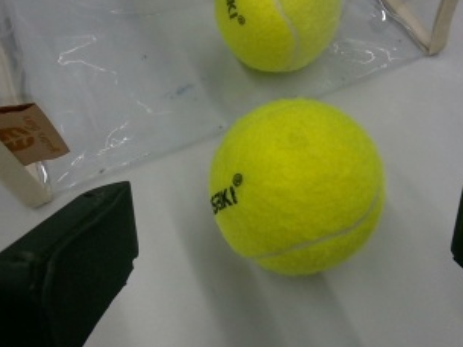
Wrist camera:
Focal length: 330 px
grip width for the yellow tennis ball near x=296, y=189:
6cm
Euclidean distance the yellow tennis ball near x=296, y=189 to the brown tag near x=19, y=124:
10cm
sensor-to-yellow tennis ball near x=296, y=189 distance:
10cm
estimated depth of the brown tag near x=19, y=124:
12cm
